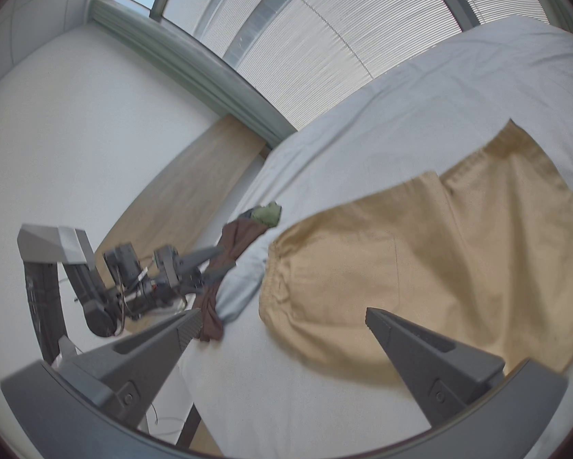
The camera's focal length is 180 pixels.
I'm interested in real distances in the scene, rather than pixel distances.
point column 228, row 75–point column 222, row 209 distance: 92.4 centimeters
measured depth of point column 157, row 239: 75.5 centimeters
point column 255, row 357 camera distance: 27.1 centimeters
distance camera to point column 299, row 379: 19.5 centimeters
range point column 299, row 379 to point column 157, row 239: 87.4 centimeters
